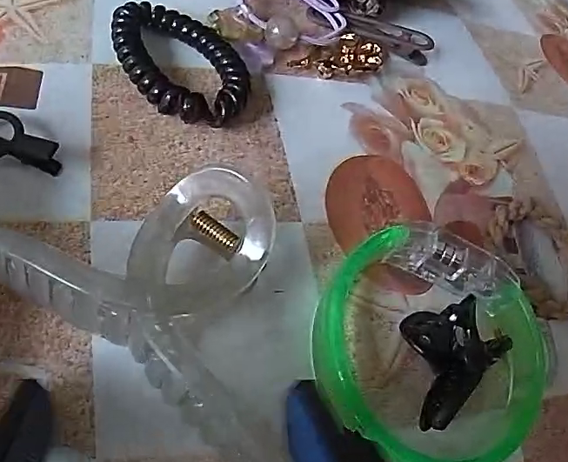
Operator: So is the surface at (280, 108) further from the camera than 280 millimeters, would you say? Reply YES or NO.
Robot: NO
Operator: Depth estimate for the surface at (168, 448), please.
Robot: 120 millimeters
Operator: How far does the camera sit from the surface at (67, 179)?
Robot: 148 millimeters
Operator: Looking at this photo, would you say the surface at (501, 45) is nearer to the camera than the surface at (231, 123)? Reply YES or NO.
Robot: NO
